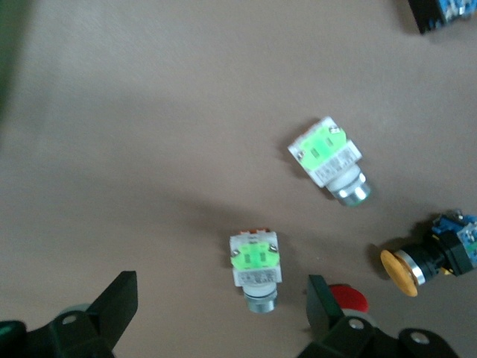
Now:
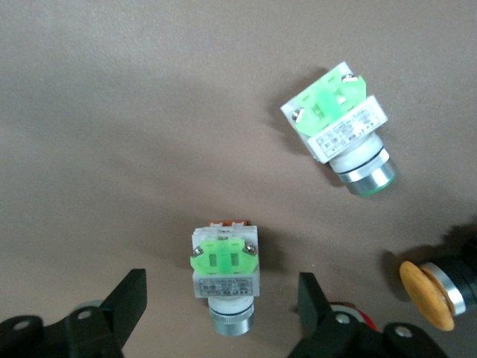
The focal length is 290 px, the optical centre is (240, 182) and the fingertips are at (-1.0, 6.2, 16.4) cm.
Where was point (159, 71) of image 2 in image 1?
[200, 120]
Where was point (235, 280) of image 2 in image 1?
[263, 271]
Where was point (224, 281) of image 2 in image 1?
[256, 273]
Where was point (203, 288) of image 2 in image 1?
[241, 279]
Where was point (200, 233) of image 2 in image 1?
[236, 240]
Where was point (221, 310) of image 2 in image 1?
[253, 294]
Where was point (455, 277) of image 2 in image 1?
[416, 259]
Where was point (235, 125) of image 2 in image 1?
[255, 160]
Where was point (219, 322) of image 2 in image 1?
[252, 303]
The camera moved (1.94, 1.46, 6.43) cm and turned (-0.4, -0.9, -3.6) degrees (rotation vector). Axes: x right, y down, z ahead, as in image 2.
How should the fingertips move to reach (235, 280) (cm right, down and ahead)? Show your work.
Same point in image 1: (263, 271)
Lens distortion: small
Corrected for the turn = (263, 271) rotated by (0.4, 0.9, 3.6) degrees = (262, 270)
Disparity in x = 262 − 235 = 27 px
Pixels from centre = 262 − 240 = 22 px
Depth = (focal length × move right − pixels from centre × move ahead) / disparity = (290 × 1.94 − 22 × 6.43) / 27 = (562.6 − 141.46) / 27 = 421.14 / 27 = 15.6 cm
Right of the camera = (x − centre x) × depth / focal length = (235 − 240) × 15.6 / 290 = -0.3 cm
Down from the camera = (y − centre y) × depth / focal length = (280 − 182) × 15.6 / 290 = 5.3 cm
From the fingertips = (right, down, depth) − fingertips = (-0.3, 5.3, 15.6) − (-1.0, 6.2, 16.4) = (0.7, -0.9, -0.8) cm
Between the fingers? yes
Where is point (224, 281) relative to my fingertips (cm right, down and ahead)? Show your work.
Same point in image 1: (256, 273)
Lens distortion: small
Corrected for the turn = (256, 273) rotated by (0.4, 0.9, 3.6) degrees = (255, 272)
Disparity in x = 255 − 224 = 31 px
Pixels from centre = 255 − 240 = 15 px
Depth = (focal length × move right − pixels from centre × move ahead) / disparity = (290 × 1.94 − 15 × 6.43) / 31 = (562.6 − 96.45) / 31 = 466.15 / 31 = 15.0 cm
Right of the camera = (x − centre x) × depth / focal length = (224 − 240) × 15.0 / 290 = -0.8 cm
Down from the camera = (y − centre y) × depth / focal length = (281 − 182) × 15.0 / 290 = 5.1 cm
From the fingertips = (right, down, depth) − fingertips = (-0.8, 5.1, 15.0) − (-1.0, 6.2, 16.4) = (0.2, -1.1, -1.4) cm
Between the fingers? maybe
